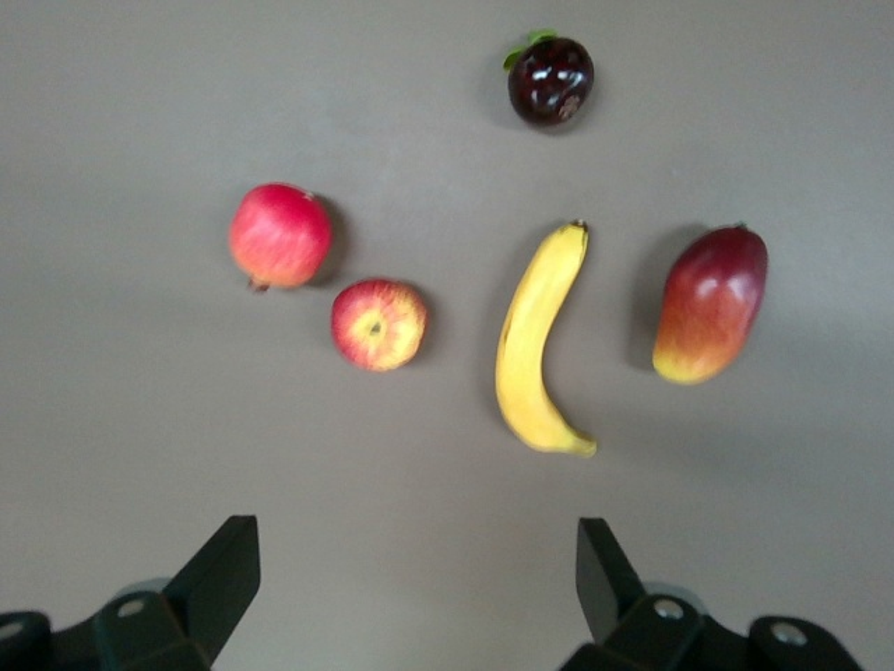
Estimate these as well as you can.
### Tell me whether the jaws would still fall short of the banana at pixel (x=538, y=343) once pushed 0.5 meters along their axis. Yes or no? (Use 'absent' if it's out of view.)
no

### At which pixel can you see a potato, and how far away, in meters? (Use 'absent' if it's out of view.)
absent

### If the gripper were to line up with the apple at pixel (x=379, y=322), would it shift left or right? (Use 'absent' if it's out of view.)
left

